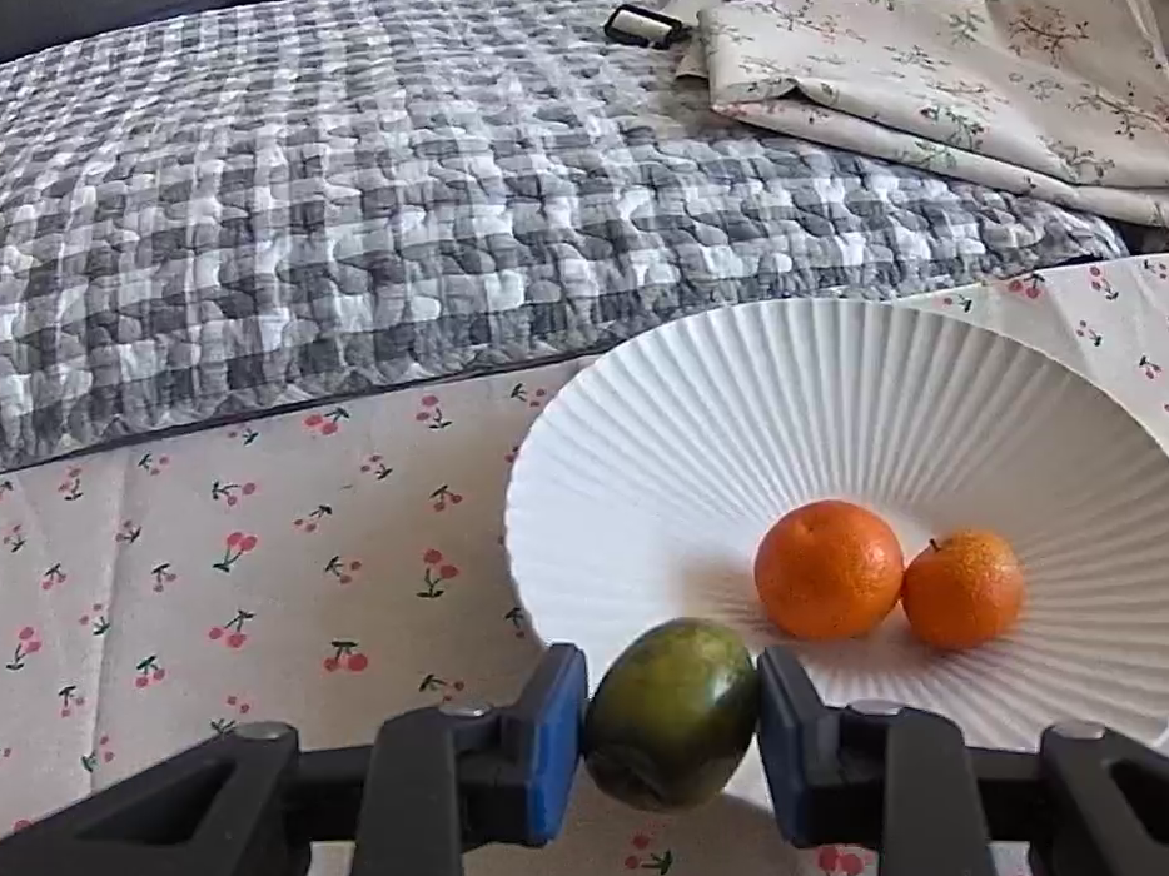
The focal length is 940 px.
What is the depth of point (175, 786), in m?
0.081
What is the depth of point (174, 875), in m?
0.062
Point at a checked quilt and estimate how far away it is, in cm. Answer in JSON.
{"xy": [309, 207], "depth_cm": 36.8}
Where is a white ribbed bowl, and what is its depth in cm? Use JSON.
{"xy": [685, 407], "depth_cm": 31.9}
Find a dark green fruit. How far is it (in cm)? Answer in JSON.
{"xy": [672, 713], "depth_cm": 13.6}
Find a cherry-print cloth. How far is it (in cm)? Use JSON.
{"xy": [59, 607], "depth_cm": 27.4}
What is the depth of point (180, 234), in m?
0.352
